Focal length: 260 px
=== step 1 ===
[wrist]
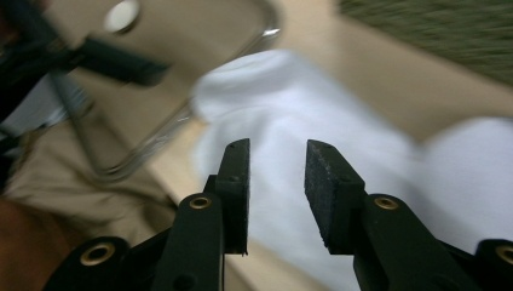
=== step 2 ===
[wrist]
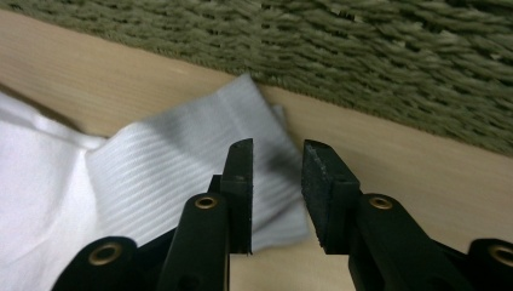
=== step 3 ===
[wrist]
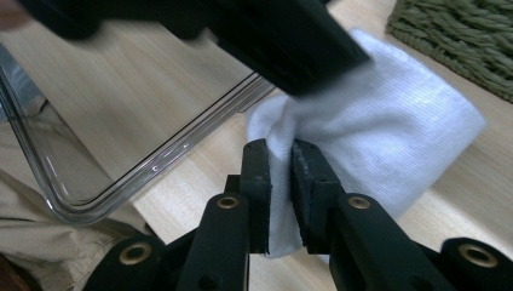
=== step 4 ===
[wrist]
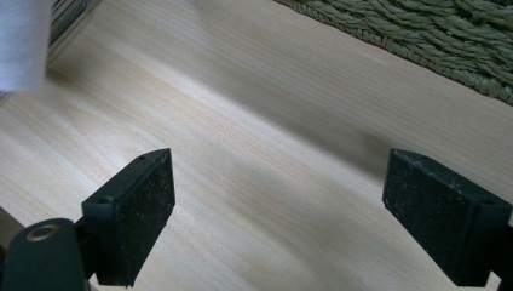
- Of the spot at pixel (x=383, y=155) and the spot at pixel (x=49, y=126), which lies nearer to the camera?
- The spot at pixel (x=383, y=155).
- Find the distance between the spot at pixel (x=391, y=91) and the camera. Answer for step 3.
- Approx. 3.1 in.
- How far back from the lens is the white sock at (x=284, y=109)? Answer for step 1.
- Approx. 7.1 in.
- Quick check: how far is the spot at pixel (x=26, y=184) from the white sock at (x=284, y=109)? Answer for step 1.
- Approx. 10.8 in.
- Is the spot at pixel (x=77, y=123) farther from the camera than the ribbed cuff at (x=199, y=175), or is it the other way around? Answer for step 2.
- The spot at pixel (x=77, y=123).
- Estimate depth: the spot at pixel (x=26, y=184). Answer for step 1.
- Approx. 10.4 in.
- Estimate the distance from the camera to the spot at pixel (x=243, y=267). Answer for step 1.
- Approx. 6.5 in.
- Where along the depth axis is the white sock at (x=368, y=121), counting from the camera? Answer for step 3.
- Approx. 3.3 in.
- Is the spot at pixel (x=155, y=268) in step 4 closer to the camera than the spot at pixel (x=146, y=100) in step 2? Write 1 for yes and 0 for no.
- 1
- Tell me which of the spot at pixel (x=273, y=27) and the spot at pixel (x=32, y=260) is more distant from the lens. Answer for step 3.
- The spot at pixel (x=32, y=260).
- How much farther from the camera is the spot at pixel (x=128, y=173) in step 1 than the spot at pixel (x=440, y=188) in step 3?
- 3.0 in.
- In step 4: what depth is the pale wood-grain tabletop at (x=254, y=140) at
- Approx. 5.3 in.
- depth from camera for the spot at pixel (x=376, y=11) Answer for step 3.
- Approx. 6.3 in.
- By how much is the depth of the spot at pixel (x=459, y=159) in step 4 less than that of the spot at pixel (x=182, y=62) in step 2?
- 1.4 in.
